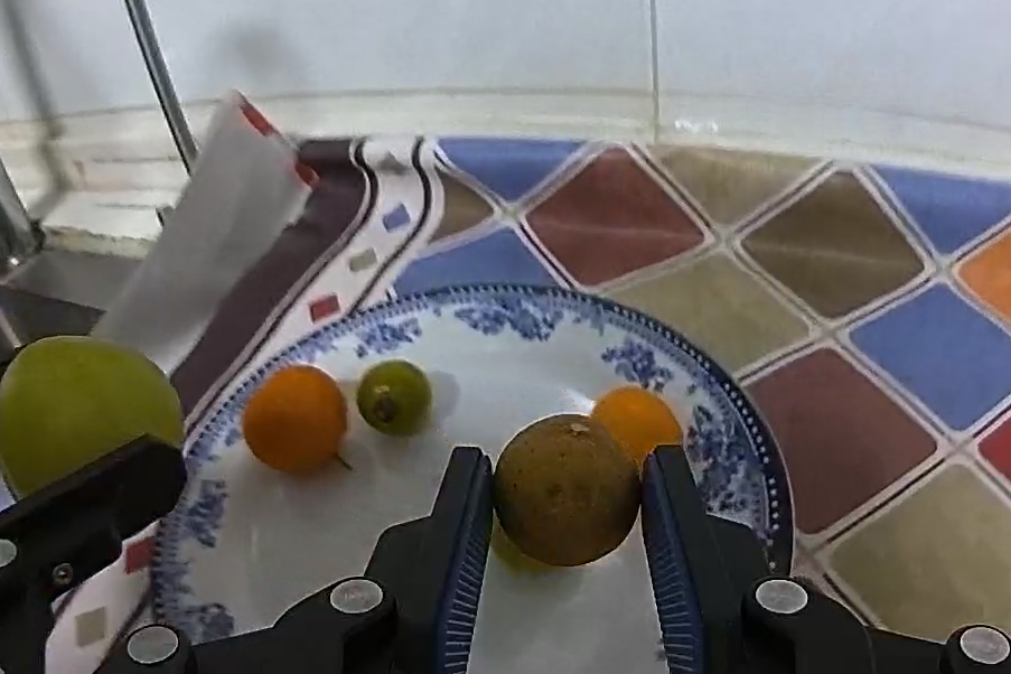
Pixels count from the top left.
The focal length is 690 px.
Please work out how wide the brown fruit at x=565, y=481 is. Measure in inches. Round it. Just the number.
1
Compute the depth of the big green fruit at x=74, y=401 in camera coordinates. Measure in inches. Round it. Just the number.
5
